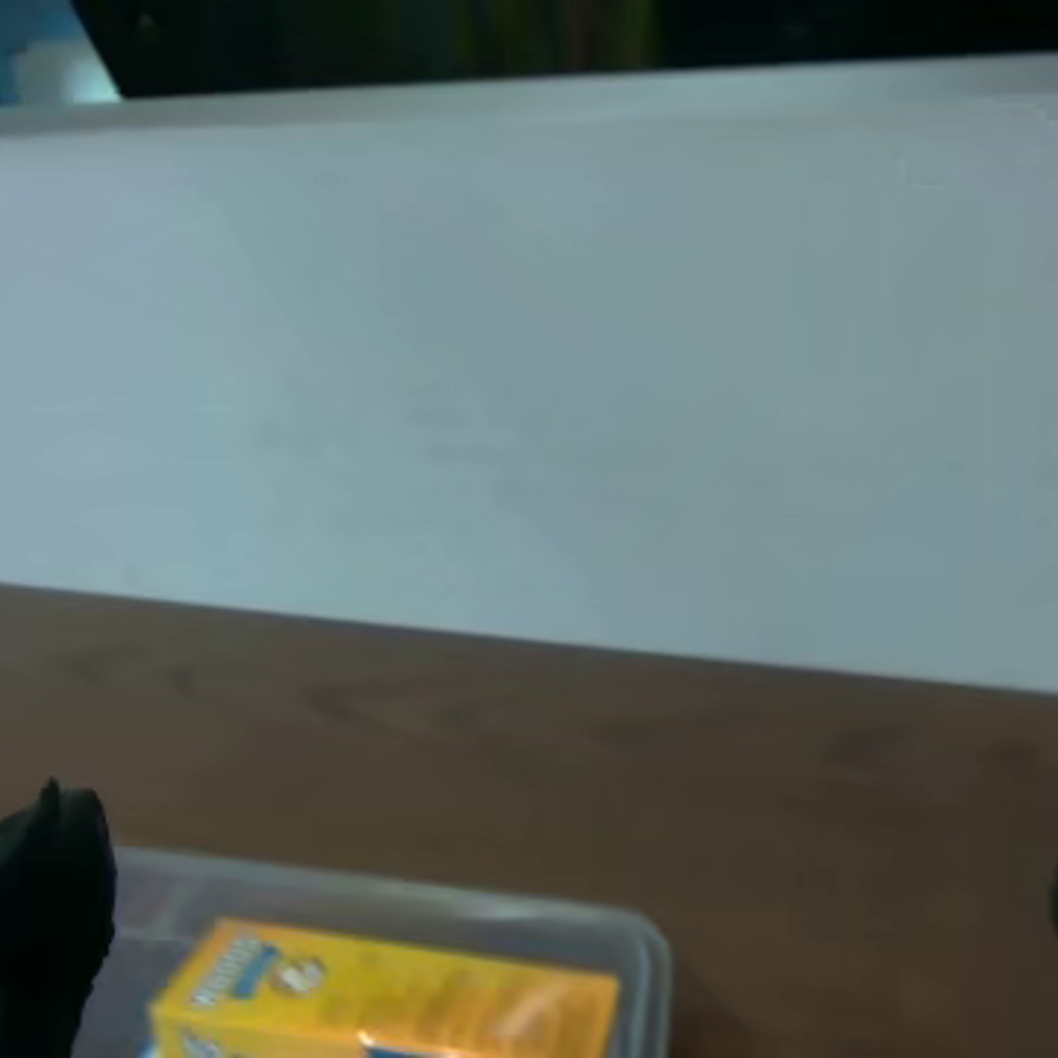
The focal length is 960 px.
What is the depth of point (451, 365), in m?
0.635
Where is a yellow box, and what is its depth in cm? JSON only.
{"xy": [280, 994], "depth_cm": 29.2}
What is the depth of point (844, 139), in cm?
53.0
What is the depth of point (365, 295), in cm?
63.4
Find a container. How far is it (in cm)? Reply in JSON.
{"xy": [183, 891], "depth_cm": 33.3}
